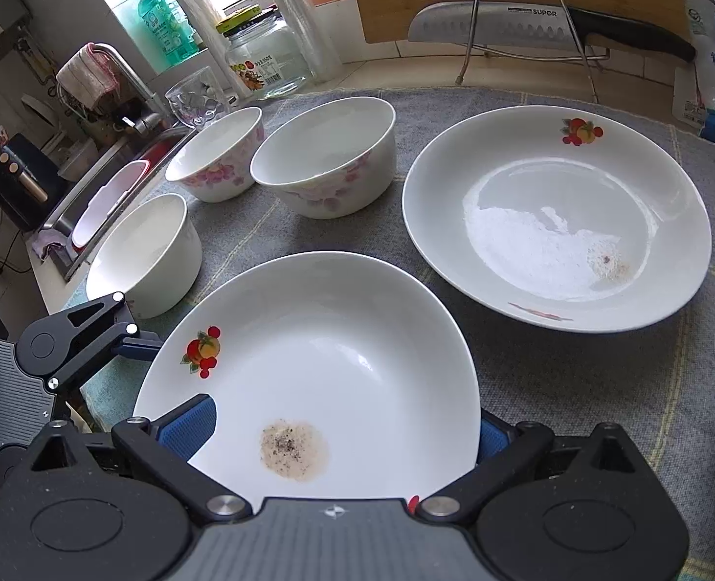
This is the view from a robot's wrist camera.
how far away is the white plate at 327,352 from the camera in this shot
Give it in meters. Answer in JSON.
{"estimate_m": 0.170}

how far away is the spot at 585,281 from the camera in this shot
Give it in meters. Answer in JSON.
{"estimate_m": 0.160}

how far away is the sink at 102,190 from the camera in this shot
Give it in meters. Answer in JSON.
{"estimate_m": 0.602}

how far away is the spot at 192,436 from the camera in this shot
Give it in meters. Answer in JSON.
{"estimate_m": 0.106}

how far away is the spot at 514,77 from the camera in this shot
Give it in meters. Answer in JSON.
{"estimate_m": 0.310}

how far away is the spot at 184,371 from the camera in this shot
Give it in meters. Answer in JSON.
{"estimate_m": 0.173}

